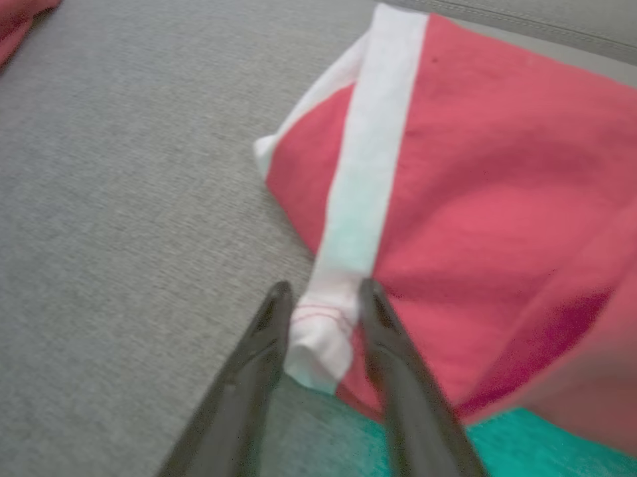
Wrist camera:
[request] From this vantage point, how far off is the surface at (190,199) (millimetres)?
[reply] about 128 mm
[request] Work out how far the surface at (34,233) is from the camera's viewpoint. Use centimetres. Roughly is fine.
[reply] about 12 cm
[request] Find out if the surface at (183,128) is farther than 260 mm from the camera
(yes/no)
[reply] no
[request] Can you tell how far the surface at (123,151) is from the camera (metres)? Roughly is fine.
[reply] about 0.14 m
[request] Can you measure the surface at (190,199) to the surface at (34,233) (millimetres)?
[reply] about 58 mm
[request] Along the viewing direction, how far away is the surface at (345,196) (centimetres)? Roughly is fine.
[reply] about 11 cm
